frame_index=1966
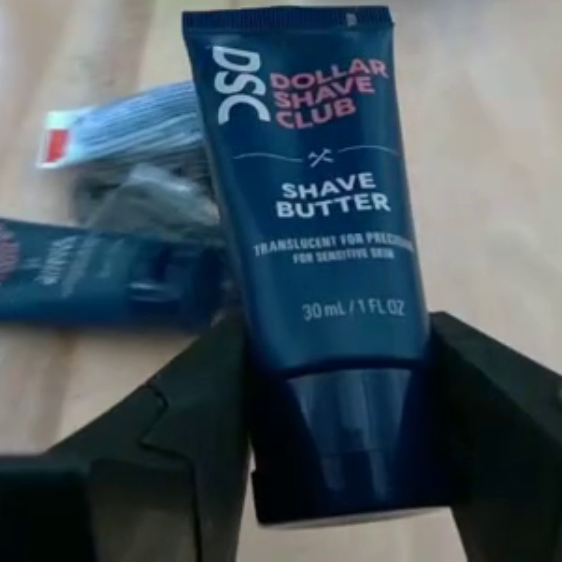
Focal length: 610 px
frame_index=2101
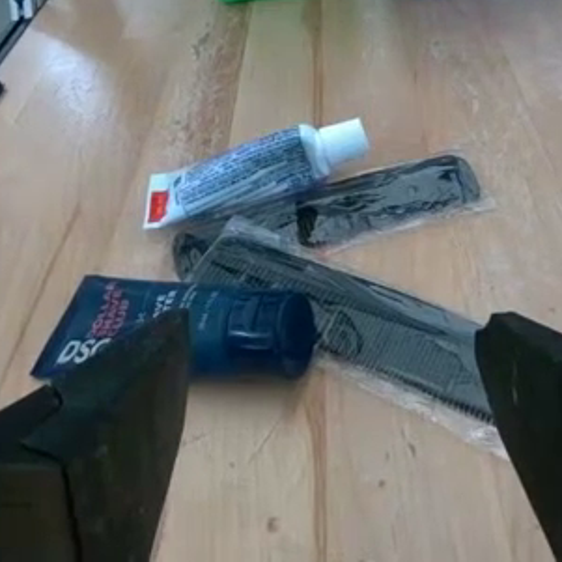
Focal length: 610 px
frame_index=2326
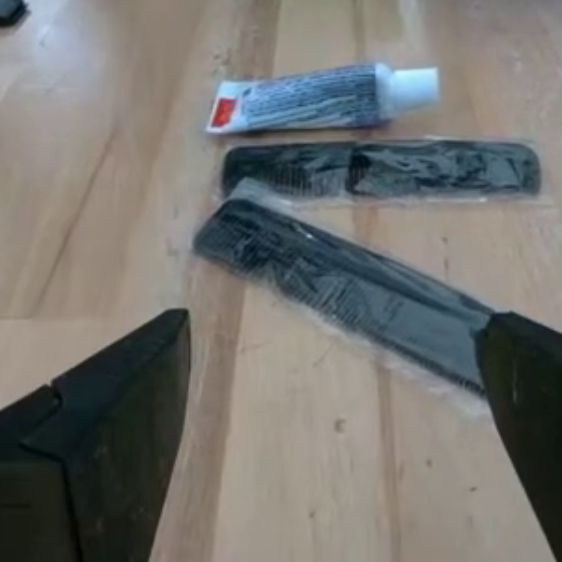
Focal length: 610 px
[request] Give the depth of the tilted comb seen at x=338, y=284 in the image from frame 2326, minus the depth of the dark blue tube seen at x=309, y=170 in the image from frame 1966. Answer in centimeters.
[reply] 11.0 centimeters
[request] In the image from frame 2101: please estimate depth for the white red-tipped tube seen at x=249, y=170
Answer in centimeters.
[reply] 25.2 centimeters
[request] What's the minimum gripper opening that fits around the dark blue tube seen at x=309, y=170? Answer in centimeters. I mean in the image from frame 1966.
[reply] 2.8 centimeters
